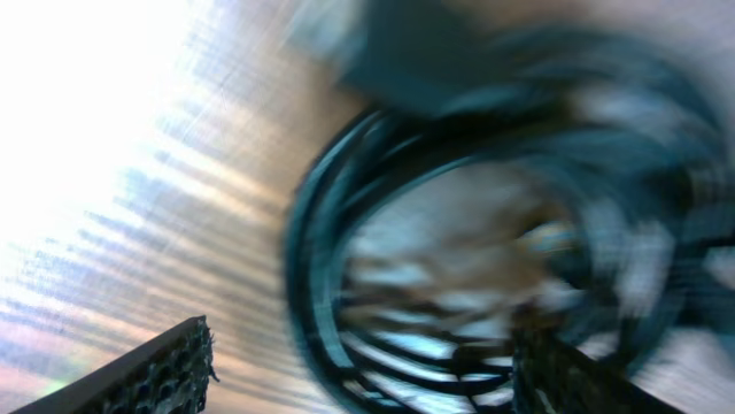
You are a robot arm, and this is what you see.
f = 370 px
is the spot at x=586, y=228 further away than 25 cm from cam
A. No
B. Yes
A
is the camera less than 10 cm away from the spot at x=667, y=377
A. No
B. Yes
A
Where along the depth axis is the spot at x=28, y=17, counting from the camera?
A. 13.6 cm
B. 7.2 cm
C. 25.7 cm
B
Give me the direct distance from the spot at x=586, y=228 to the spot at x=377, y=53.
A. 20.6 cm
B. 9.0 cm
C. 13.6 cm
B
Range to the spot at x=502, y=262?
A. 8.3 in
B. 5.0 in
B
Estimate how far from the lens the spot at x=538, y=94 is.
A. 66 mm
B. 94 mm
B
